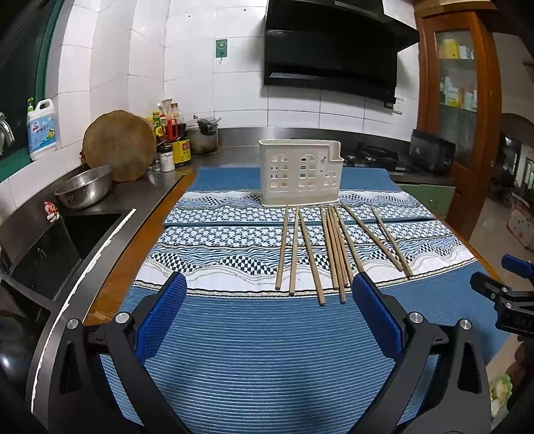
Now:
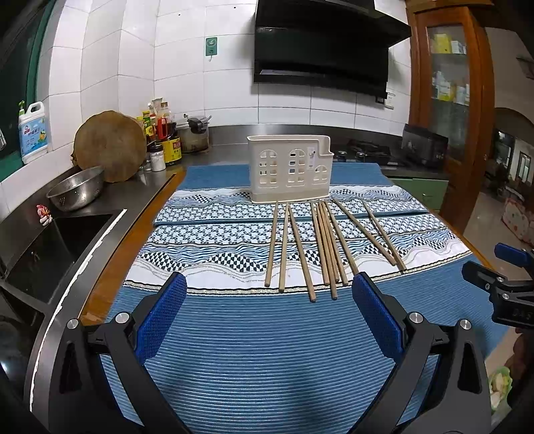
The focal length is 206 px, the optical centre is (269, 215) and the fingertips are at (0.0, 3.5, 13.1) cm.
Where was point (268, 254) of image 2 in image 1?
[279, 257]
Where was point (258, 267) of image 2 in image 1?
[269, 270]
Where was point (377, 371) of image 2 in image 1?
[382, 374]
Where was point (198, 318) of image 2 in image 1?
[209, 320]
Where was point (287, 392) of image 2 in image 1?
[294, 393]
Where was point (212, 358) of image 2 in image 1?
[223, 359]
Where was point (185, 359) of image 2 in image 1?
[196, 359]
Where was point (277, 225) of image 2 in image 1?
[288, 229]
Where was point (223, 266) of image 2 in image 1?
[234, 268]
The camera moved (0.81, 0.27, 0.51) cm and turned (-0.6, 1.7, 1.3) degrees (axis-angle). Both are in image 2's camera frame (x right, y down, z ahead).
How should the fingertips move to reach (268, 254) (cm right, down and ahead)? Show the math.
Match in image 1: (279, 257)
Lens distortion: small
Without the rotation = (279, 257) rotated by (0.6, -1.7, -1.3) degrees = (274, 255)
Disparity in x = 274 - 268 = 6 px, too small to triangulate
Depth: about 31.4 cm
Right of the camera = (x - centre x) * depth / focal length = (268 - 269) * 31.4 / 206 = -0.2 cm
Down from the camera = (y - centre y) * depth / focal length = (254 - 215) * 31.4 / 206 = 5.9 cm
Offset = (right, down, depth) - fingertips = (-0.2, 5.9, 31.4) - (0.0, 3.5, 13.1) = (-0.2, 2.4, 18.3) cm
Between the fingers? no
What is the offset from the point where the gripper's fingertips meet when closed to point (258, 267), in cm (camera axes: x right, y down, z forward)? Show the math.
Match in image 1: (269, 270)
Lens distortion: small
Without the rotation = (269, 270) rotated by (0.6, -1.7, -1.3) degrees = (264, 268)
Disparity in x = 264 - 258 = 6 px, too small to triangulate
Depth: about 29.7 cm
Right of the camera = (x - centre x) * depth / focal length = (258 - 269) * 29.7 / 206 = -1.6 cm
Down from the camera = (y - centre y) * depth / focal length = (267 - 215) * 29.7 / 206 = 7.5 cm
Offset = (right, down, depth) - fingertips = (-1.6, 7.5, 29.7) - (0.0, 3.5, 13.1) = (-1.6, 4.0, 16.6) cm
Between the fingers? no
